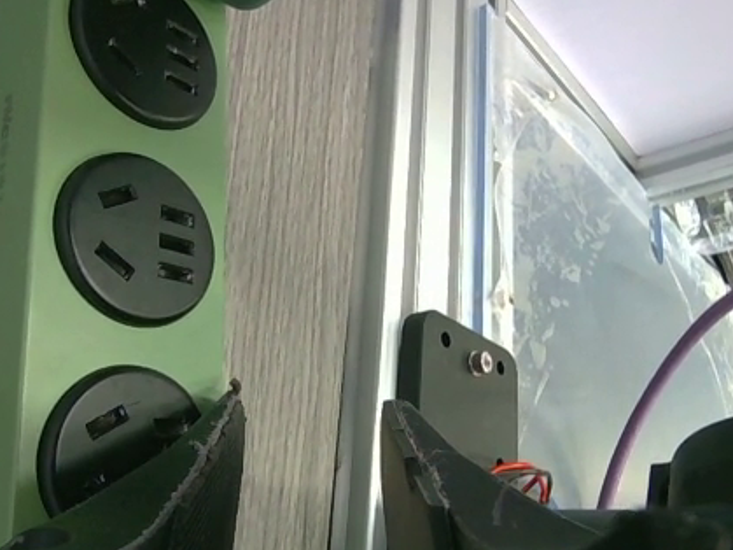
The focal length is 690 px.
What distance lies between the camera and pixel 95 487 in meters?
0.118

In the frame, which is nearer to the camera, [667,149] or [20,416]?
[20,416]

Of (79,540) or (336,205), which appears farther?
(336,205)

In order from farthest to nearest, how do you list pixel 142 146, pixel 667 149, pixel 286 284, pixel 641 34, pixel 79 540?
pixel 667 149 > pixel 641 34 > pixel 286 284 > pixel 142 146 > pixel 79 540

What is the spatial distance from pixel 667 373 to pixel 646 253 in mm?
171

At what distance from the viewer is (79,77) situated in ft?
0.453

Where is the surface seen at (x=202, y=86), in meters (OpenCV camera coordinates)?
(-0.038, -0.043, 0.160)

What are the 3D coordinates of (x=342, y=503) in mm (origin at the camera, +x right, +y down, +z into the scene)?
(-8, 73, 215)

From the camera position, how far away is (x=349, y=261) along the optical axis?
0.779 feet

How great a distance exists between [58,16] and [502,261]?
0.725 feet

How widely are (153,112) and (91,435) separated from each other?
0.069 metres

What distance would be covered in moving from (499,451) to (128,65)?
0.194m

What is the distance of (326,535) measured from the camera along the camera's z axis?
20.1 centimetres

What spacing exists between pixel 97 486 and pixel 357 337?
13.3 centimetres

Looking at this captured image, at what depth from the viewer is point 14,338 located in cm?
11.9

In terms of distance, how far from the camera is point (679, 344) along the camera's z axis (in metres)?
0.320

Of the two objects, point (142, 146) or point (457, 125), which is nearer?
point (142, 146)

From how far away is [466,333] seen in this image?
0.267 metres

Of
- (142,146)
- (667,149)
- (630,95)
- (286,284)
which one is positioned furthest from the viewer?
(667,149)

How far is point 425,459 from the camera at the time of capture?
0.102 meters

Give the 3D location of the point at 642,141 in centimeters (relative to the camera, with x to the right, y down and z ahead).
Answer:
(19.3, -9.3, 49.9)

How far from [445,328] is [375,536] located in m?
0.080

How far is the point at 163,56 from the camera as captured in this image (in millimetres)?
153
